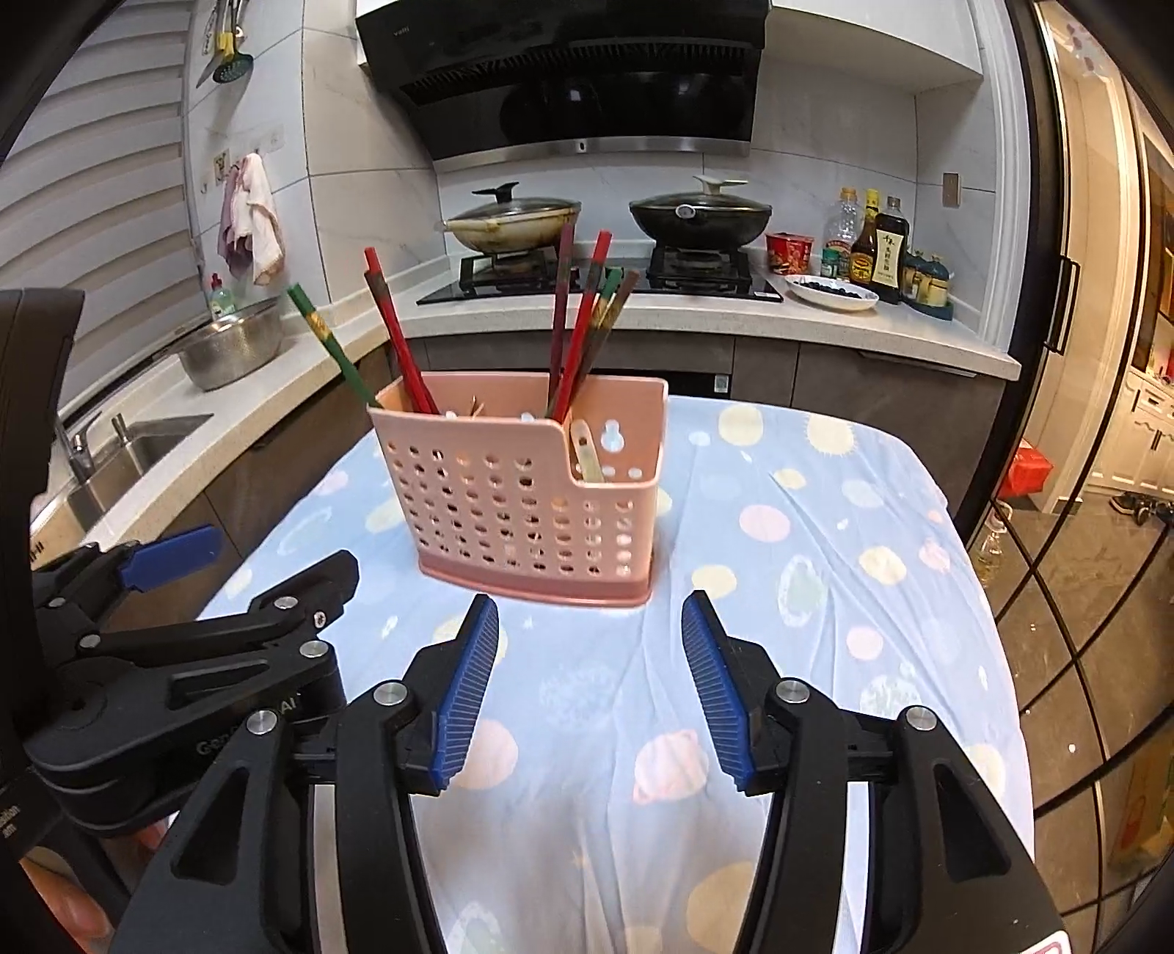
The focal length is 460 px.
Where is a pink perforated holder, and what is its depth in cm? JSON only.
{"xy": [499, 514], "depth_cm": 28.3}
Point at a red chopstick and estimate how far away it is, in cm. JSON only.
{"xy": [422, 398], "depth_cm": 29.9}
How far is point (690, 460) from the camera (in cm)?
45.4
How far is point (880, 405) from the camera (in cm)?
73.6
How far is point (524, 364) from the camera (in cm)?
83.3
